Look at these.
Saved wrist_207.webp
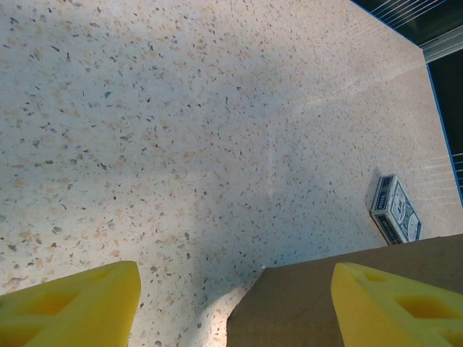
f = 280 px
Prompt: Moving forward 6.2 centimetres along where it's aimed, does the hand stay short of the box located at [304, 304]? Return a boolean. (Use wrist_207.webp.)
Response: False

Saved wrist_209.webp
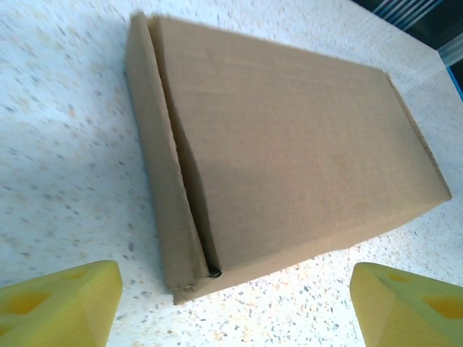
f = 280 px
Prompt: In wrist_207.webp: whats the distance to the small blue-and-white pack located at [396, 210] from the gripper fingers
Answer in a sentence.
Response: Distance from the claw tips to the small blue-and-white pack located at [396, 210] is estimated at 29.9 centimetres.

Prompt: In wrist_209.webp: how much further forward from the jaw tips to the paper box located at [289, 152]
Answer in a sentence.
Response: Along the gripper's pointing direction, the paper box located at [289, 152] lies ahead of the fingertips by 10.2 centimetres.

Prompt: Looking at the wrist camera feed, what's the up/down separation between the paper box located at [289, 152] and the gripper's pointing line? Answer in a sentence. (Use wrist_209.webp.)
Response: On the wrist cam picture, the paper box located at [289, 152] is away from where the fingers aim, vertically, by 0.2 centimetres up.

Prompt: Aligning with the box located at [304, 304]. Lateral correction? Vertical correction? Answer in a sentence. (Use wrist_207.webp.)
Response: The horizontal and vertical correction to target the box located at [304, 304] is 3.5 centimetres right and 4.9 centimetres down.

